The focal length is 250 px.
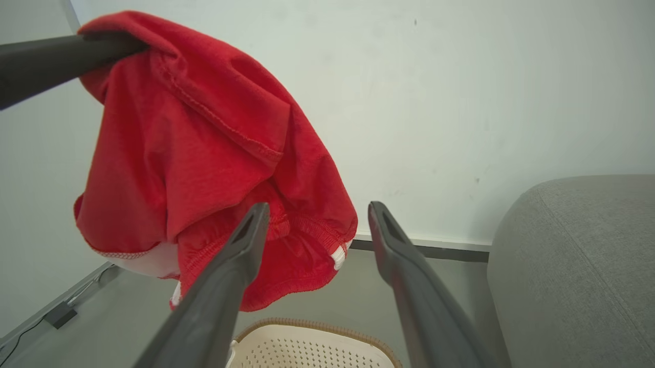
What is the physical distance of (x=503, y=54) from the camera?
443 mm

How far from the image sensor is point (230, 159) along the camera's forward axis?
0.165 meters

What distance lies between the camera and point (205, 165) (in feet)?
0.510

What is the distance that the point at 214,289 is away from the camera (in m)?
0.073

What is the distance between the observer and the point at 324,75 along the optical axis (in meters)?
0.559

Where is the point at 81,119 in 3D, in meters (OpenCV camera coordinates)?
(-0.729, -0.247, 0.678)

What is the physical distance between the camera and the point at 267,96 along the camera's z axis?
0.149m

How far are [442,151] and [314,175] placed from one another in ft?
1.538

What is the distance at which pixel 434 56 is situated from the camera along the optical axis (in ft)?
1.569

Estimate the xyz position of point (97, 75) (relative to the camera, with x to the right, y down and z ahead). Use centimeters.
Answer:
(-12.9, -7.1, 12.8)

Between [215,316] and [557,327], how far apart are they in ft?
1.230

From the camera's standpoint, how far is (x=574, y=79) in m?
0.425

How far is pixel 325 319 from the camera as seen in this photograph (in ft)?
1.965

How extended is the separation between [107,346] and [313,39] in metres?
0.905

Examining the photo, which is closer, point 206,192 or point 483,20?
point 206,192

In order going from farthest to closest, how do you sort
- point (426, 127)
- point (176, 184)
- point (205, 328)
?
point (426, 127) > point (176, 184) > point (205, 328)

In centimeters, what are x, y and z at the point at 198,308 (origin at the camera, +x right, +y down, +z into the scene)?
(-3.7, 2.9, 6.7)

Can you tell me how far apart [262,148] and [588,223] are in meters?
0.403

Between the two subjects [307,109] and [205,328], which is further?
[307,109]

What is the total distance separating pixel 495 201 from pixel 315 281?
533 millimetres

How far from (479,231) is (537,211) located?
0.880 feet

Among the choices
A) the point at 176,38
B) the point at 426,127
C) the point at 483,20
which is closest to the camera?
the point at 176,38
